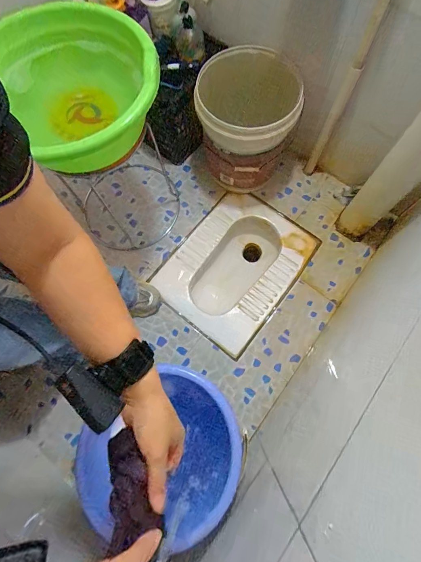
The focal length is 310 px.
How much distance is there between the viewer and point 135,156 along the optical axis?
1.274 metres

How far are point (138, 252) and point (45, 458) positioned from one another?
682 millimetres

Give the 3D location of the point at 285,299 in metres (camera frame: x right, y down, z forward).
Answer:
(0.260, 0.060, 1.073)

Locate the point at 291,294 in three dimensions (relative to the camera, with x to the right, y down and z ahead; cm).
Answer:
(27.9, 4.4, 107.6)

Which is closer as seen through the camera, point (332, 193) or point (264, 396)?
point (264, 396)

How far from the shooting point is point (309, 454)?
0.908m

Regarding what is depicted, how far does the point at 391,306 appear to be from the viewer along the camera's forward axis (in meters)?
1.004

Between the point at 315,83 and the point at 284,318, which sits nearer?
the point at 315,83

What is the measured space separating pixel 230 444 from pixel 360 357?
54.1cm

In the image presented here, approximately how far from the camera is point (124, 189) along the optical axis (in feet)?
3.974

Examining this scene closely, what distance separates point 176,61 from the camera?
1.029 metres

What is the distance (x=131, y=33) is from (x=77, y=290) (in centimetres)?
62.4

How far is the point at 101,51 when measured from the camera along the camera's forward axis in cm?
70.2

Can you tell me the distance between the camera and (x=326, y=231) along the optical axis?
3.719ft

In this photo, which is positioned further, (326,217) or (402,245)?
(326,217)

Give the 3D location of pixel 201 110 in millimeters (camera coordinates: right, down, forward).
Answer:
(-25, -486, 859)

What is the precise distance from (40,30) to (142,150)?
22.36 inches

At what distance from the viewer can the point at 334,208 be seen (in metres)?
1.133

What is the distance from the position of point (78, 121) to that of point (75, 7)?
24.6cm

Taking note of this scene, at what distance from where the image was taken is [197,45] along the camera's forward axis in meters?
0.959

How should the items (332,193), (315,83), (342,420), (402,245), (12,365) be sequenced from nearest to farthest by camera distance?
(12,365) → (315,83) → (342,420) → (402,245) → (332,193)

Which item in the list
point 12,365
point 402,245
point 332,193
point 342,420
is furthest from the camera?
point 332,193

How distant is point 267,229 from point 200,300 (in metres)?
0.388
